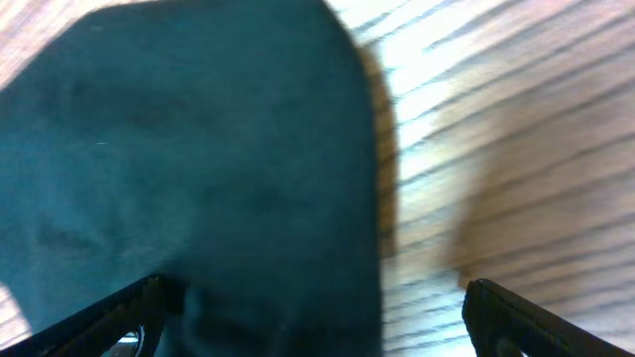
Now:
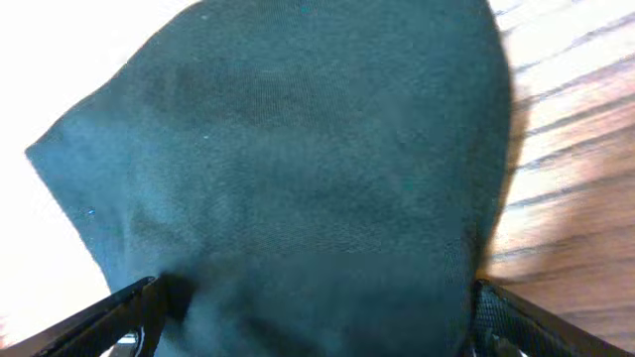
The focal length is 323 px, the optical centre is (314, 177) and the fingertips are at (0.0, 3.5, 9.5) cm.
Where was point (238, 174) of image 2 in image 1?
[137, 177]
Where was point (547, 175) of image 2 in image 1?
[426, 153]
